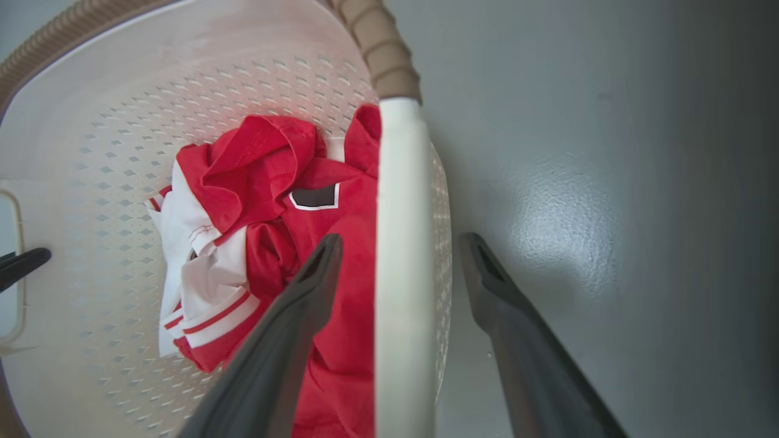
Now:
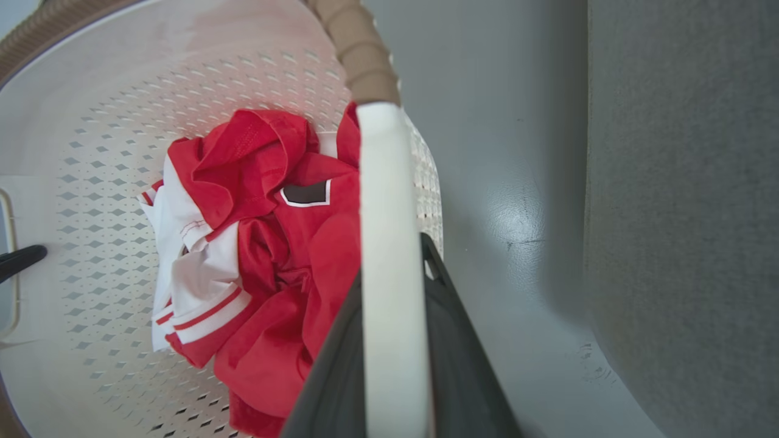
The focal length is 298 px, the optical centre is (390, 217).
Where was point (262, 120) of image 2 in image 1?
moved
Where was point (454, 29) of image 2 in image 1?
out of view
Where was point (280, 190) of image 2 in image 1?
moved
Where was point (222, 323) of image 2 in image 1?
moved
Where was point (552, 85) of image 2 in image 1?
[698, 84]
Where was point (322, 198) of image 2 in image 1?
moved
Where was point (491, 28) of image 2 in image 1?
out of view
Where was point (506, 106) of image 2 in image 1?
[592, 128]
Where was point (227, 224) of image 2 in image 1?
moved
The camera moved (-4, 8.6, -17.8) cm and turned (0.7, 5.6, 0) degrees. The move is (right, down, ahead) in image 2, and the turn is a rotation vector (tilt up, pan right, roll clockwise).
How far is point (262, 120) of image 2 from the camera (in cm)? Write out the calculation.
Match in image 1: it moved, so can't triangulate
Estimated depth ≈ 18.4 cm
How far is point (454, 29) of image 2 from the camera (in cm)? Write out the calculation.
Match in image 1: out of view, so can't triangulate
Estimated depth ≈ 38.7 cm
